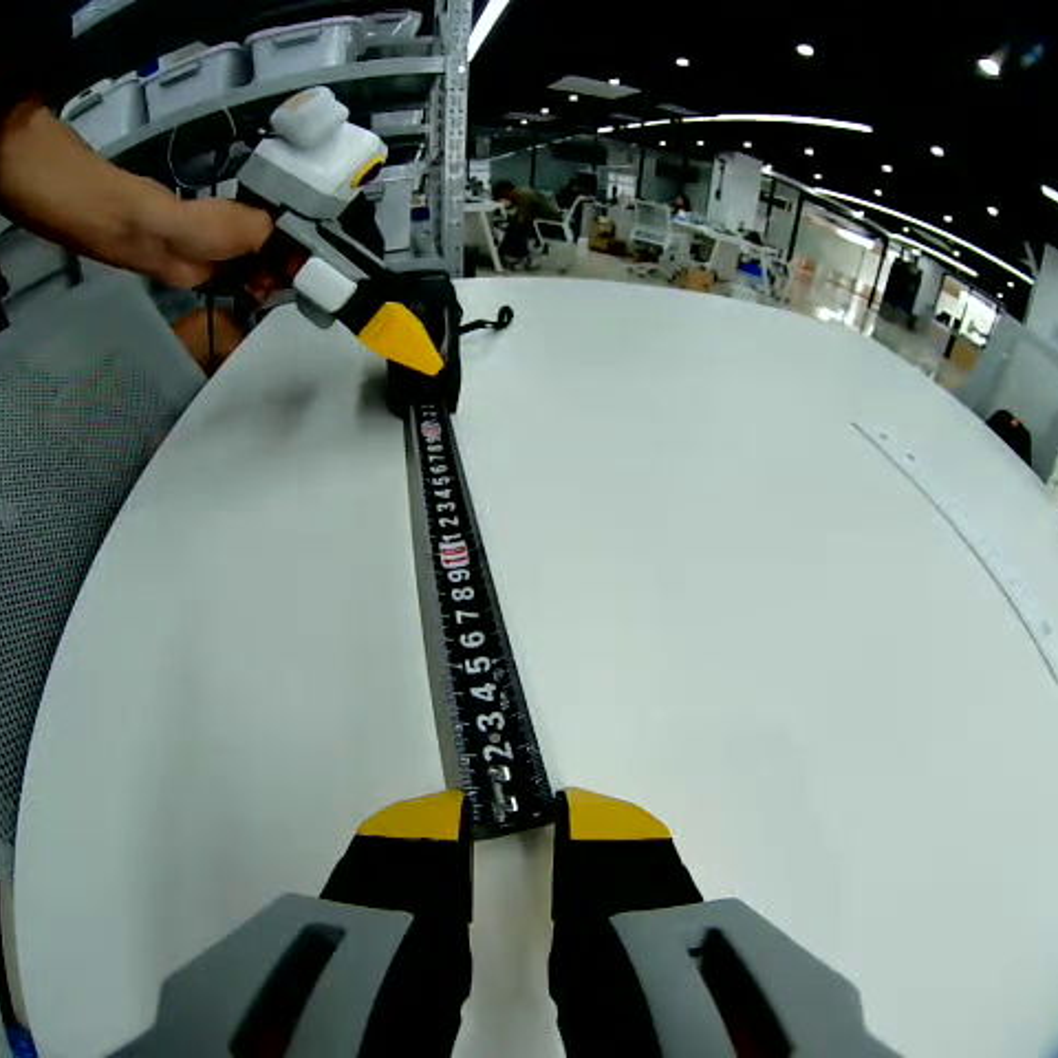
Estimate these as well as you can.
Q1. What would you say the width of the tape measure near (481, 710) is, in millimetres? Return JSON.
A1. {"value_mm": 27}

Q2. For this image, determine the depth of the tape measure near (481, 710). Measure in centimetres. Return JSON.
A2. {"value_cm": 12.9}

